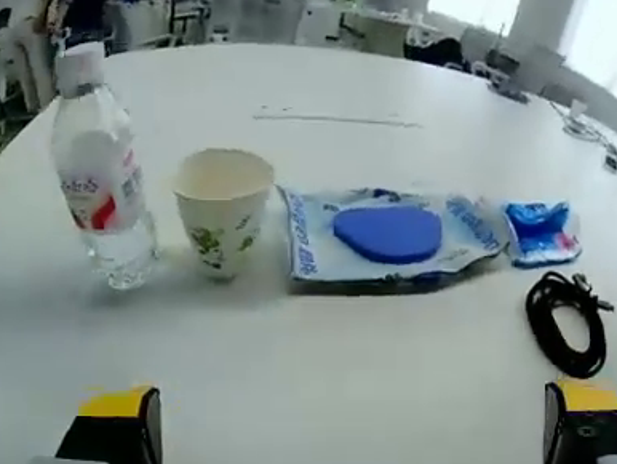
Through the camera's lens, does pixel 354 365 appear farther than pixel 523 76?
No

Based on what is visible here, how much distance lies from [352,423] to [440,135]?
1.636 feet

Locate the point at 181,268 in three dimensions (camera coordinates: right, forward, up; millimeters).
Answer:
(-106, 267, -29)

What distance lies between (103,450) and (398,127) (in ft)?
1.843

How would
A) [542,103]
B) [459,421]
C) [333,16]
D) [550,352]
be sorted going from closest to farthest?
[459,421]
[550,352]
[542,103]
[333,16]

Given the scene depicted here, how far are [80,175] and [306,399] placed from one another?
0.198 meters

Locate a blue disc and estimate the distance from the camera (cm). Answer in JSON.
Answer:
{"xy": [387, 237], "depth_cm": 30.0}

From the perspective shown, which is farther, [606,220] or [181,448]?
[606,220]

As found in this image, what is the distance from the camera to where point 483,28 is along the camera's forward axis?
108.63 inches

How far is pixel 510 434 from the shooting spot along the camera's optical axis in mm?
177

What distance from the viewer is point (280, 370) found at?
0.211 meters

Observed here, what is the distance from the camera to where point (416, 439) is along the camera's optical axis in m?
0.179

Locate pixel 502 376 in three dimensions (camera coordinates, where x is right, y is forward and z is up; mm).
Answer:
(149, 213, -112)

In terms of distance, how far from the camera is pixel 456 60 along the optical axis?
221.8 cm

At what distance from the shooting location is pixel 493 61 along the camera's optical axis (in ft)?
7.002

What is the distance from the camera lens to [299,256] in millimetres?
267

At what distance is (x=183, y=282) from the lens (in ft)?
0.840

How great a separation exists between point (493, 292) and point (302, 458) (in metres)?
0.224
